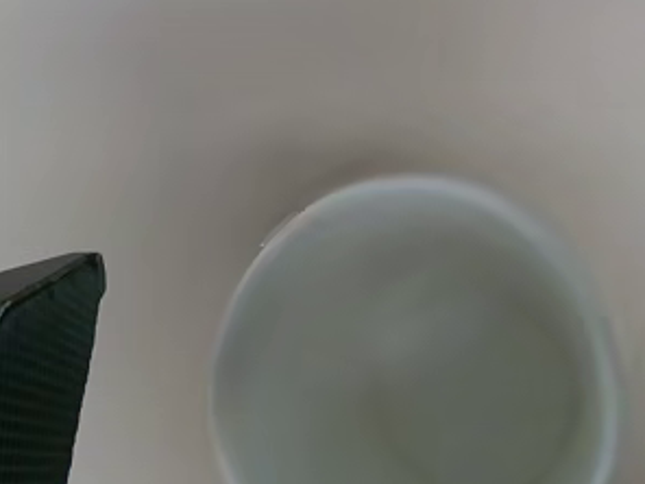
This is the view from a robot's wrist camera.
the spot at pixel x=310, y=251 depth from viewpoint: 17.0 cm
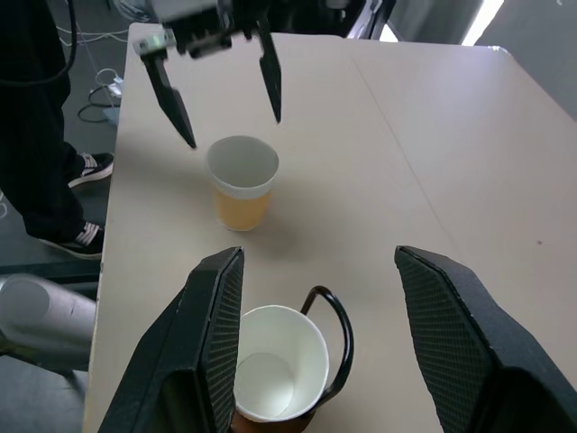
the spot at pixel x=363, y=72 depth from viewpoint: 64.9 cm
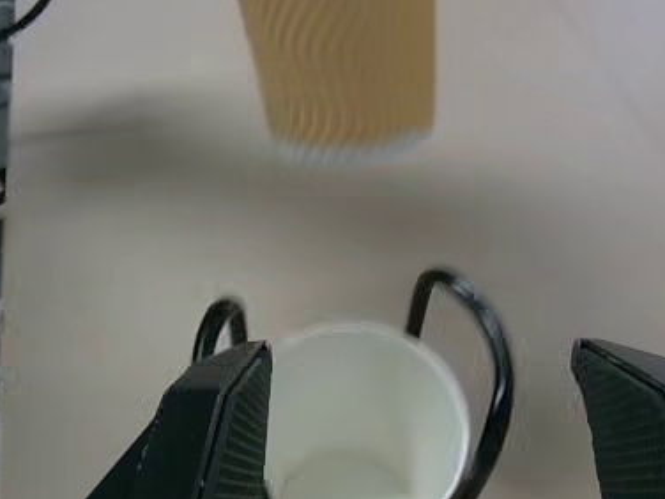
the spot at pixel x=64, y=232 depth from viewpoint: 38.4 cm
